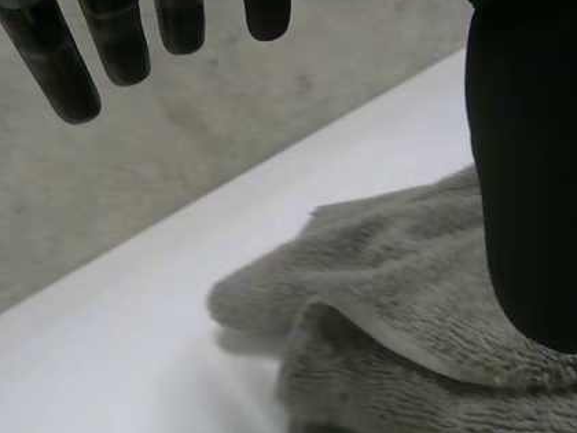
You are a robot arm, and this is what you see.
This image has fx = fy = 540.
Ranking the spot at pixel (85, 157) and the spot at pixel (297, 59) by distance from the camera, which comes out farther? The spot at pixel (297, 59).
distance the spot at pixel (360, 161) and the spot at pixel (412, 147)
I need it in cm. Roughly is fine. 6 centimetres.
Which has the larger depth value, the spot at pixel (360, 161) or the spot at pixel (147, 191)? The spot at pixel (147, 191).
